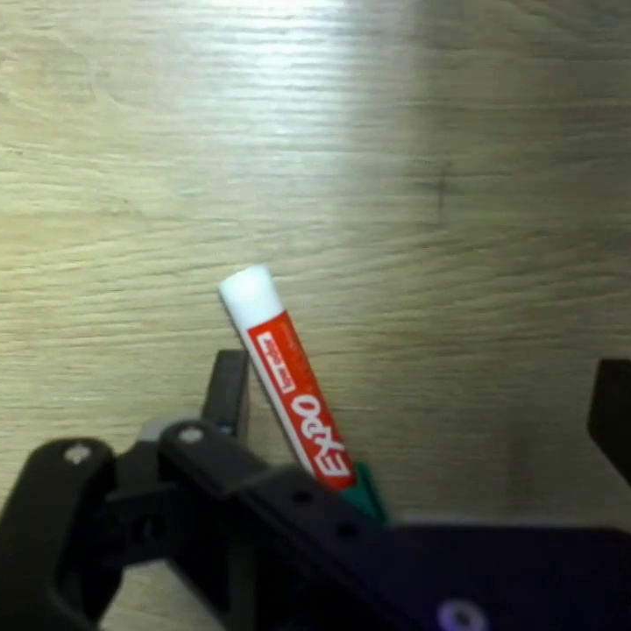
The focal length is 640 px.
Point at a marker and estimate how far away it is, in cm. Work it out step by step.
Pixel: (249, 294)
Endpoints: (276, 414), (321, 391)
Apparent span = √((321 − 276)² + (414 − 391)²) = 51 px
Actual span ≈ 1.8 cm
Distance = focal length × actual span ÷ apparent span = 640 × 1.8 ÷ 51 = 22.6 cm
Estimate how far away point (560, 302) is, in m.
0.228
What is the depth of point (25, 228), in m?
0.224
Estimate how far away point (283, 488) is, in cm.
9.3
